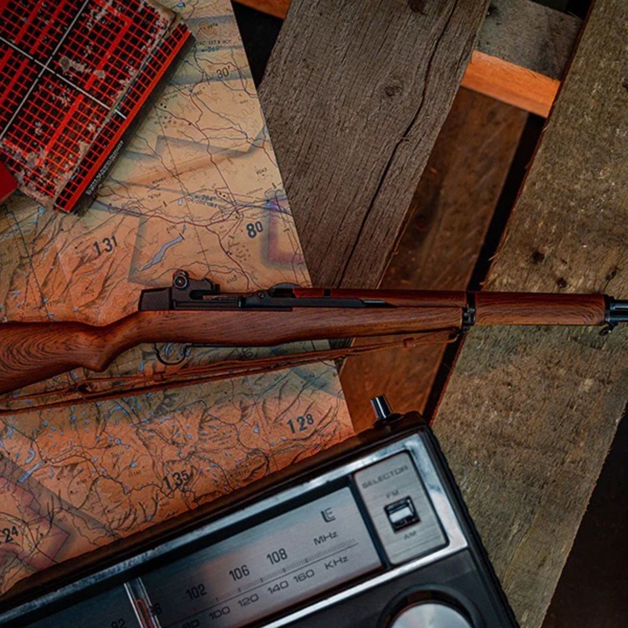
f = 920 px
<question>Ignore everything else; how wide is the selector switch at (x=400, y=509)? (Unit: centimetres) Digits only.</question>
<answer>2.6</answer>
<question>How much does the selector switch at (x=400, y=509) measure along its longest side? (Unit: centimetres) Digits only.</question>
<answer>4.3</answer>
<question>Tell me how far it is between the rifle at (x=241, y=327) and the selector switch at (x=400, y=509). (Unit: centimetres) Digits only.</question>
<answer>12.2</answer>
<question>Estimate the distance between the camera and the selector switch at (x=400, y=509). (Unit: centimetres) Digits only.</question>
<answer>38.5</answer>
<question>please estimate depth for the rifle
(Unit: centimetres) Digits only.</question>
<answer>44.6</answer>
